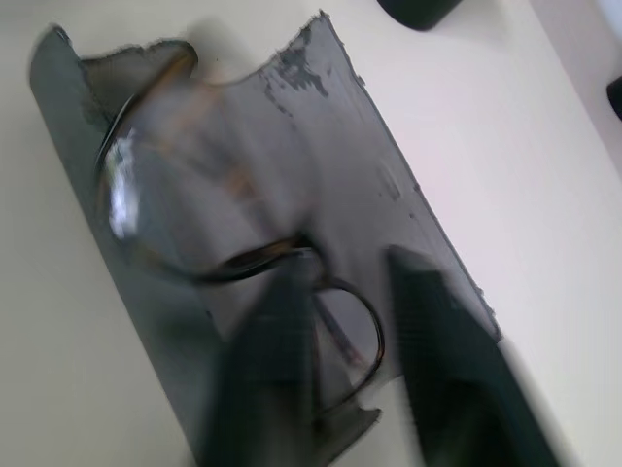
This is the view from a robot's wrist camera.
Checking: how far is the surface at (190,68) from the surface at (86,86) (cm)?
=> Around 6.3 cm.
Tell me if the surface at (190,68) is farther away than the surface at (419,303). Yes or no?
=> yes
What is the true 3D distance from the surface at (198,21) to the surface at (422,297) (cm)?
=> I get 16.5 cm.
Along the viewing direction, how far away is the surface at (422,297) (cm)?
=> Approximately 7.3 cm.
